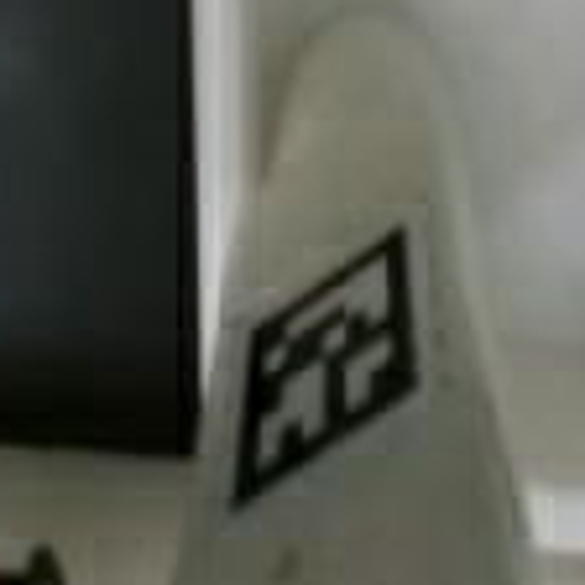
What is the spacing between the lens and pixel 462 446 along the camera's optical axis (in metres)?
0.074

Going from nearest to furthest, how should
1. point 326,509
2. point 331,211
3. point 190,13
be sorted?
point 326,509 → point 331,211 → point 190,13

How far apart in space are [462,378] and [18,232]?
0.334ft

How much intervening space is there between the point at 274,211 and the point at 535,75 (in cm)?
5.1

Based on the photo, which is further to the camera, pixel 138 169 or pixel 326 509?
pixel 138 169

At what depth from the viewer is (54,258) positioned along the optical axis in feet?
0.512

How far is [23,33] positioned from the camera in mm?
145

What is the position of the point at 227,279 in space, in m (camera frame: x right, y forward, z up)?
(-0.009, 0.114, 0.001)

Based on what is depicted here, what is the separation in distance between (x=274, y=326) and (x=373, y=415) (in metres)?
0.022

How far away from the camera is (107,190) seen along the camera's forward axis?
0.496 feet

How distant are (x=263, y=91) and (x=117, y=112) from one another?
0.026 meters

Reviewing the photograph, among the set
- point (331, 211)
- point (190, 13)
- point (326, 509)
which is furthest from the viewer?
point (190, 13)

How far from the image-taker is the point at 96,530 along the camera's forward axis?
0.153 meters

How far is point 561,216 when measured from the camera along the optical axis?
144 millimetres

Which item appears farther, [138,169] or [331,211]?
[138,169]

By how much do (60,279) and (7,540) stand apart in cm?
2.7

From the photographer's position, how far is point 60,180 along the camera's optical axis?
0.497 feet

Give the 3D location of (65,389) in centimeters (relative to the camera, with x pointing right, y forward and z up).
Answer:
(-4.3, 16.3, -1.0)

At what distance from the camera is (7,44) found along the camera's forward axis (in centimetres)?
14.5

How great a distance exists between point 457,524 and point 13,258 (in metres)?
0.110

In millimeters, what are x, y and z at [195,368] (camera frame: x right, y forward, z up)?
(-18, 161, -8)

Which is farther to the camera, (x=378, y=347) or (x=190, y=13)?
(x=190, y=13)

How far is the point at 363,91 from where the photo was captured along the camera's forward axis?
12.6 centimetres
